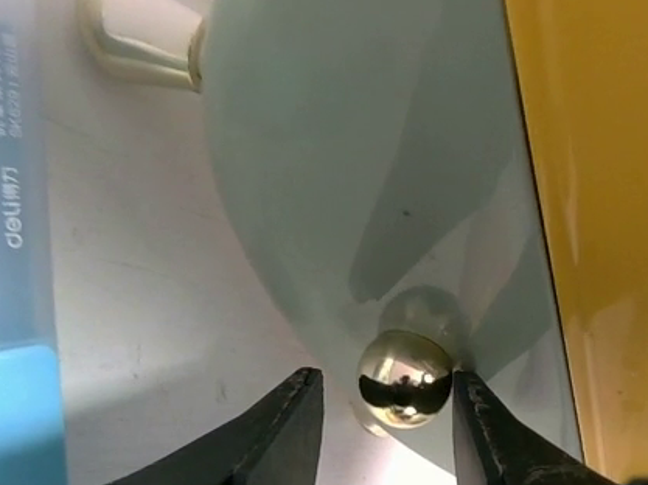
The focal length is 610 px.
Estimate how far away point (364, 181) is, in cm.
10.8
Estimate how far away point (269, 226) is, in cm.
12.5
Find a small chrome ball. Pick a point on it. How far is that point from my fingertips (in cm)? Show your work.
Where the fingertips would meet: at (385, 384), depth ≈ 14.9 cm
Small chrome ball: at (404, 370), depth ≈ 13.5 cm
Forward = object depth − fingertip depth = 13.5 − 14.9 = -1.4 cm
Right of the fingertips ≈ 0.5 cm
Down from the fingertips ≈ -0.4 cm
Distance = √(forward² + right² + down²) = √((-1.4)² + 0.5² + (-0.4)²) = 1.5 cm
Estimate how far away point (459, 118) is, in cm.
9.3
